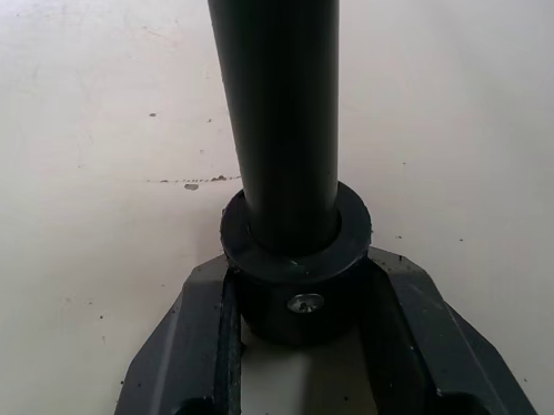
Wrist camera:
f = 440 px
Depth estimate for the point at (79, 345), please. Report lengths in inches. around 3.9in
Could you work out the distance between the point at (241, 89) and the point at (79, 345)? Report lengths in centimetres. around 7.5cm
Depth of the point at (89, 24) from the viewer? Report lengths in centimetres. around 20.2cm
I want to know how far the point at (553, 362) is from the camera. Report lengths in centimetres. around 9.1cm
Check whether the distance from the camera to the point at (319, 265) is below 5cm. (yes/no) no
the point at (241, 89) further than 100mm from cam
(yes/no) no
